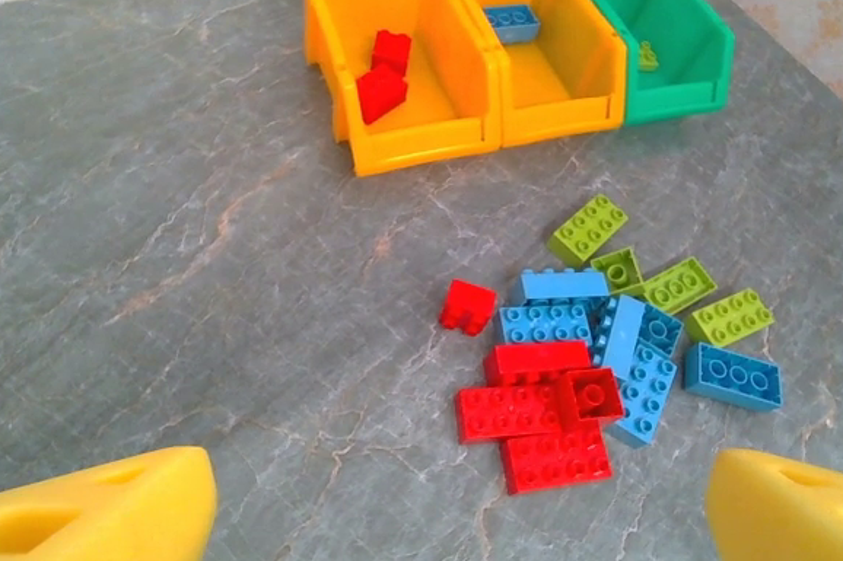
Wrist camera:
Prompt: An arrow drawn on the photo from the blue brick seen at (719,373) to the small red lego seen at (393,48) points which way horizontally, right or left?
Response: Left.

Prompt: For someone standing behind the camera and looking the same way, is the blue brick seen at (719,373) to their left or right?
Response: Right.

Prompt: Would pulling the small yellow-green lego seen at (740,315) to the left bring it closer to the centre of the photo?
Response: Yes.

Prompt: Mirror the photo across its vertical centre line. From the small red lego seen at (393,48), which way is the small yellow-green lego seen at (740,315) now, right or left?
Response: Left.

